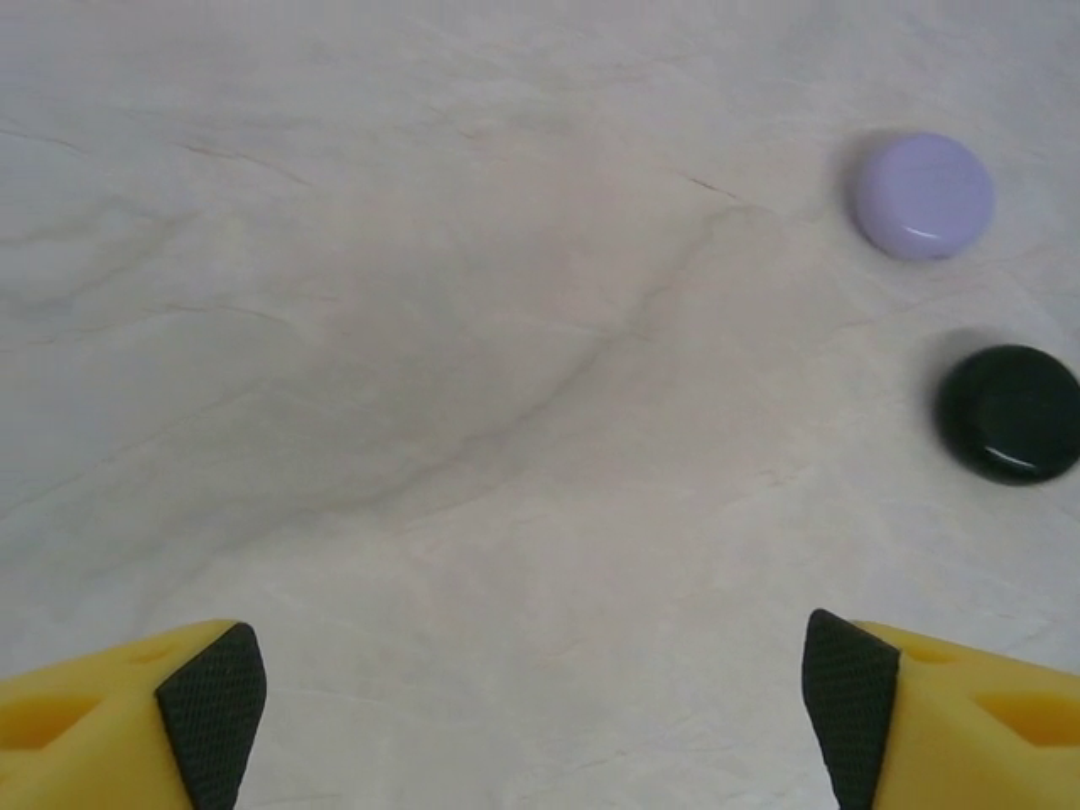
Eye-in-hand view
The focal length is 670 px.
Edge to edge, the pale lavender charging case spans 2.0 inches.
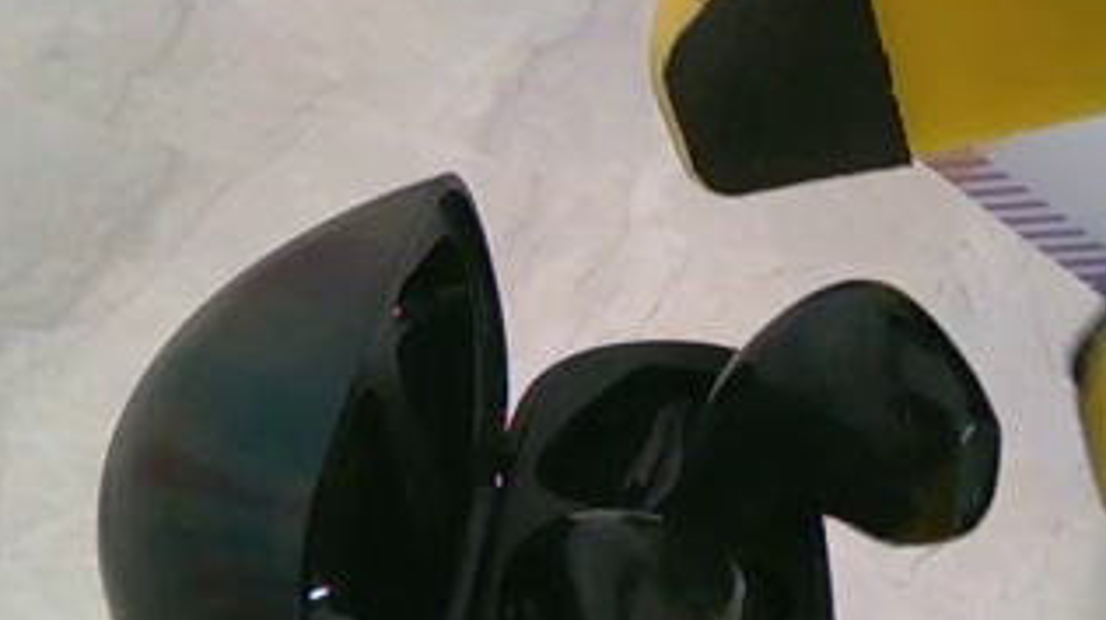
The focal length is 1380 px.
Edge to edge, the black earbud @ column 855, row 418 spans 0.7 inches.
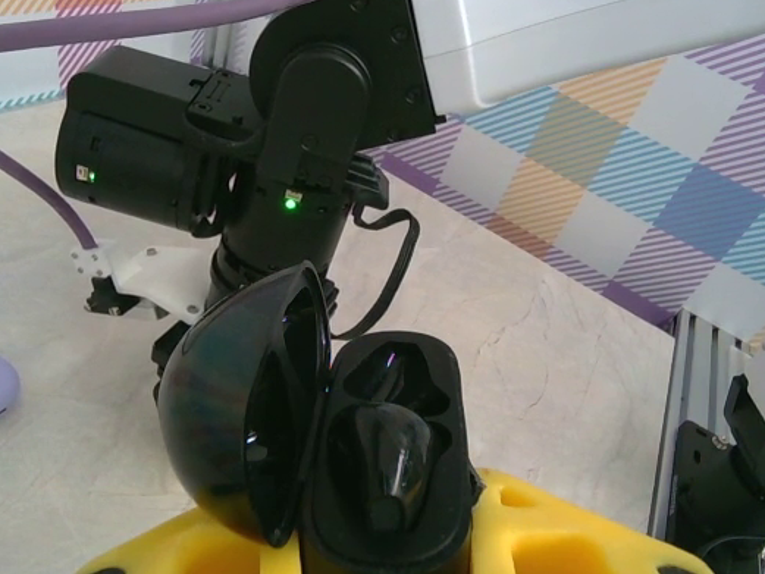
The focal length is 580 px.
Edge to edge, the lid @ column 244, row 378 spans 0.8 inches.
